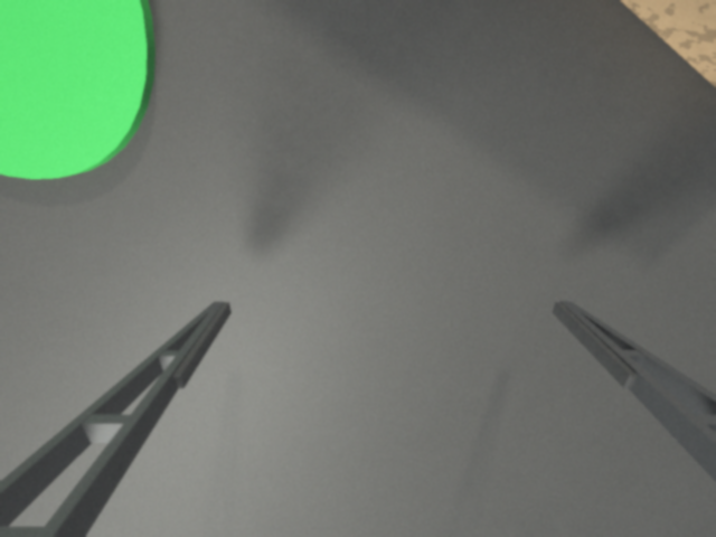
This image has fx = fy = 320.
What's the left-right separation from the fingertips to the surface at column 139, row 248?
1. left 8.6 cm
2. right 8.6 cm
1. left 8.6 cm

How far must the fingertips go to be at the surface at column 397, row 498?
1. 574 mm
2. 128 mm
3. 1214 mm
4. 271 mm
2. 128 mm

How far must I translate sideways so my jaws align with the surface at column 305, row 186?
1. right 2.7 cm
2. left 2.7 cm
2. left 2.7 cm

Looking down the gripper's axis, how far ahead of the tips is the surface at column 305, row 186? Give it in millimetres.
18 mm

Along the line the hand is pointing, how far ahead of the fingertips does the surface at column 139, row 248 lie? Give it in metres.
0.017 m

